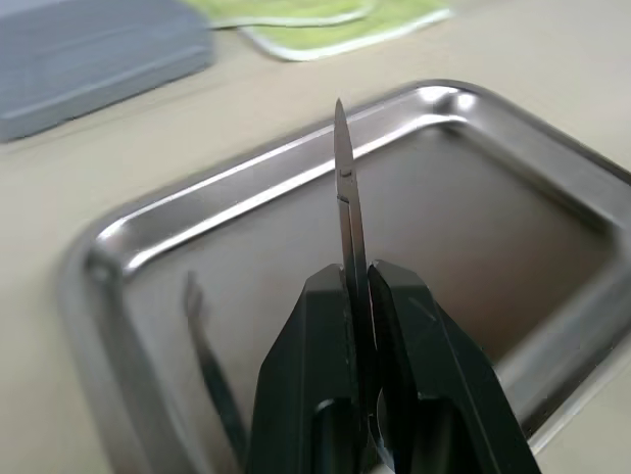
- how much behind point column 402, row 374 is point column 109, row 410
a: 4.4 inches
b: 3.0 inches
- a
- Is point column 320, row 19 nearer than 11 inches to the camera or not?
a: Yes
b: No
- b
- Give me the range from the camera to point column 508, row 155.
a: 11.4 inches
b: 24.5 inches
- a
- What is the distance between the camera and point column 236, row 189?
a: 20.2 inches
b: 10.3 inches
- b
